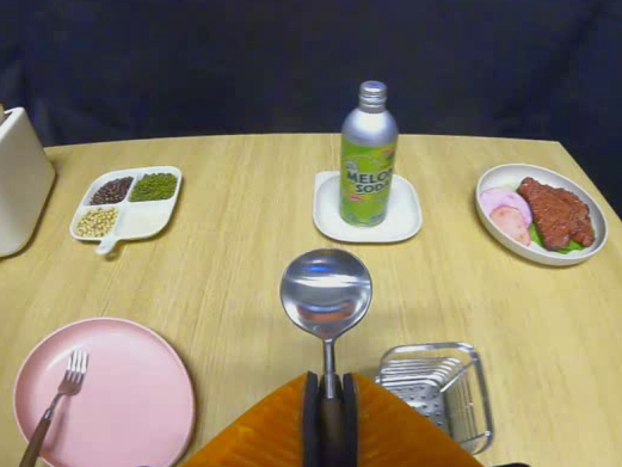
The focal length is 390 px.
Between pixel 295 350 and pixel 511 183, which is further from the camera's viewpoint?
pixel 511 183

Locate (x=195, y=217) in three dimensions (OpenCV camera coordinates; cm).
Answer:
(-15.8, -2.3, 51.6)

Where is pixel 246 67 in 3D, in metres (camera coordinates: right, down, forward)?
(-0.119, -0.339, 0.636)

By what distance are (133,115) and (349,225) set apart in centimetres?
57.0

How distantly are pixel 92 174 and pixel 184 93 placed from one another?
25.1cm

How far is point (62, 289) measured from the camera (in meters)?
0.422

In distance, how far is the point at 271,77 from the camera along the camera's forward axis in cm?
64.9

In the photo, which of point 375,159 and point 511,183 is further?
point 511,183

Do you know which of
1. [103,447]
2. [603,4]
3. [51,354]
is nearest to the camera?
[103,447]

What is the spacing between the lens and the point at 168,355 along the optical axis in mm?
340

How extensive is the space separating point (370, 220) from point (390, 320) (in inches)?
5.87

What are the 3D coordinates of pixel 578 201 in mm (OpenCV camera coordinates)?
(368, -48, 448)

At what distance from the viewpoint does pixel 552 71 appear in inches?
22.23

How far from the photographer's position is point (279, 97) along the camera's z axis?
68.2 centimetres

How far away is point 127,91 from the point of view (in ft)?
2.274

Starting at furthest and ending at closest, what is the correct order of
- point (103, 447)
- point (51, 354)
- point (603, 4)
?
point (603, 4) → point (51, 354) → point (103, 447)

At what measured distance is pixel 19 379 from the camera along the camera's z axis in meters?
0.287

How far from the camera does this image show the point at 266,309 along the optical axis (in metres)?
0.402

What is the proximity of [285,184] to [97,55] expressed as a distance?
20.27 inches

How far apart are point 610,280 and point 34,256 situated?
778mm

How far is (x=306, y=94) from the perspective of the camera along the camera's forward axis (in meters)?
0.675

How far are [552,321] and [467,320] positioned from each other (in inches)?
3.91
